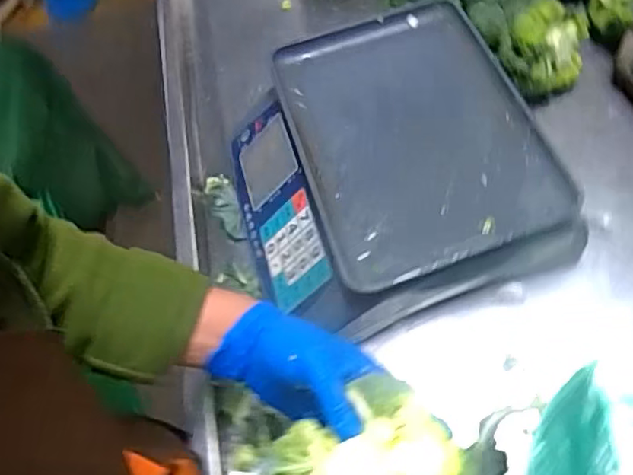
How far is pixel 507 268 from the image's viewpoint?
575 mm

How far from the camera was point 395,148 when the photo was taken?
1.966ft

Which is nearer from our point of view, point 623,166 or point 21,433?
point 21,433

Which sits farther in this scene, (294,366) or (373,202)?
(373,202)

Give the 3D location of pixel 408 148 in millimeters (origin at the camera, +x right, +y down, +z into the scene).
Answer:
(98, -94, 595)

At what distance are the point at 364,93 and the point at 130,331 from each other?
1.140 feet

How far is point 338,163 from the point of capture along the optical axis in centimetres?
61.4

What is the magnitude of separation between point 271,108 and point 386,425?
0.410 m

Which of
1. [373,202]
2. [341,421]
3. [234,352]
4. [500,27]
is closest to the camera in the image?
[341,421]

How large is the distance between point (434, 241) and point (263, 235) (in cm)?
21.9

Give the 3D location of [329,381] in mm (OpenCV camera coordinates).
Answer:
(12, 99, 424)

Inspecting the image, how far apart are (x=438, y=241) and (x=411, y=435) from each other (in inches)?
7.51

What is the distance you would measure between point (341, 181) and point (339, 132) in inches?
2.46

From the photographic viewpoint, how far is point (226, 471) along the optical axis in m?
0.623

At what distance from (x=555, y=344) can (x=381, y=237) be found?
0.805ft

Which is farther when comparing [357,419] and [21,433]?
[357,419]

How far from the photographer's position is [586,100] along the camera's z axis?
72.8cm

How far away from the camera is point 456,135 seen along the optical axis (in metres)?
0.589

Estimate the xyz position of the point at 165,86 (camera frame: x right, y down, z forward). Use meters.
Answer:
(-0.209, -0.216, 0.842)

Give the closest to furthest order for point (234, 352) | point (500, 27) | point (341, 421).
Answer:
1. point (341, 421)
2. point (234, 352)
3. point (500, 27)

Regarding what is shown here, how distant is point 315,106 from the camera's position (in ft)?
2.144

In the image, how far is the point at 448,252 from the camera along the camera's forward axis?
530 millimetres

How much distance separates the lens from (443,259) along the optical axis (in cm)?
52.8
